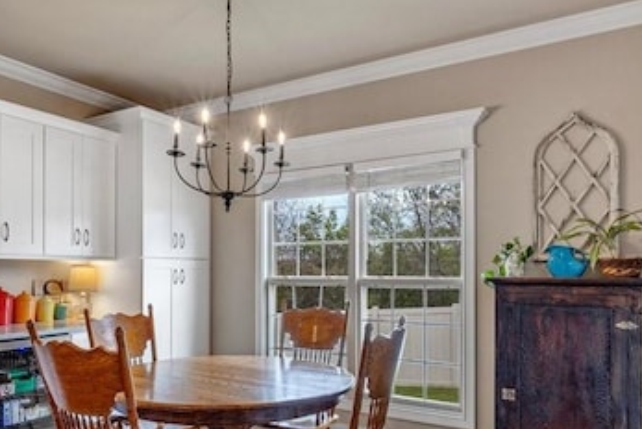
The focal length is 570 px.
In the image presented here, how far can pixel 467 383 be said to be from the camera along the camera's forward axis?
3.60 metres

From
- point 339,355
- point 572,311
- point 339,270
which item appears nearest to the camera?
point 572,311

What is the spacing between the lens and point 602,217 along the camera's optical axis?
130 inches

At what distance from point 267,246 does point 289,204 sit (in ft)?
1.25

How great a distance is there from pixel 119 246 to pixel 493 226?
2.65 meters

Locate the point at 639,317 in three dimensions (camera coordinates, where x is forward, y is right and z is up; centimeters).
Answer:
(278, 148, -49)

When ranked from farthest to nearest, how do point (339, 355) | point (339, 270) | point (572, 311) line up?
point (339, 270)
point (339, 355)
point (572, 311)

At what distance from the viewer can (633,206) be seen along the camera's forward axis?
3.25 m

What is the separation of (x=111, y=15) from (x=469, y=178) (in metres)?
2.33

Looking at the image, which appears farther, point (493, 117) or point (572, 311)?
point (493, 117)

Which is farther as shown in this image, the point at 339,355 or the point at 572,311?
the point at 339,355

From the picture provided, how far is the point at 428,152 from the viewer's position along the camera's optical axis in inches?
151

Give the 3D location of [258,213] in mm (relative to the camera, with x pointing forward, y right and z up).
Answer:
(4541, -512, -4)

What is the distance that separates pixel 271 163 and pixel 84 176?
4.58ft

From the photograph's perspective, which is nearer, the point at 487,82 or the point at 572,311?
the point at 572,311

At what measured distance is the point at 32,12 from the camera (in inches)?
123

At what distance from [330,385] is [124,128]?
2811 mm

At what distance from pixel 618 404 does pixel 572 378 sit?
22 cm

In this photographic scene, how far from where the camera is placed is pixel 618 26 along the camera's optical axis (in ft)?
11.1

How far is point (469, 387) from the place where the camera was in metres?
3.59

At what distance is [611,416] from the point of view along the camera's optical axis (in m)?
2.78

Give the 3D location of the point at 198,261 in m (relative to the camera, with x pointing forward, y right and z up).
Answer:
(4.61, -1.01, -0.40)

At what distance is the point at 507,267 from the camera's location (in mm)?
3321
